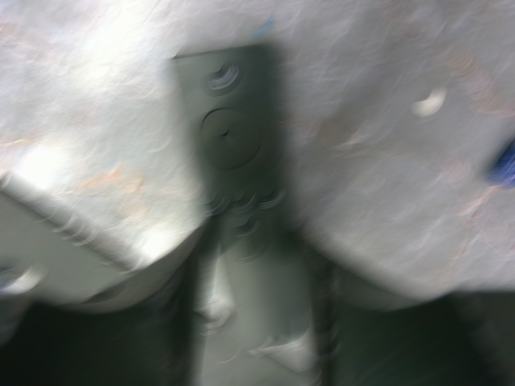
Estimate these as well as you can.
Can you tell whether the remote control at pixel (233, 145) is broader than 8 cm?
No
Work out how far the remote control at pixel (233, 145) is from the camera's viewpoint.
11.9 cm
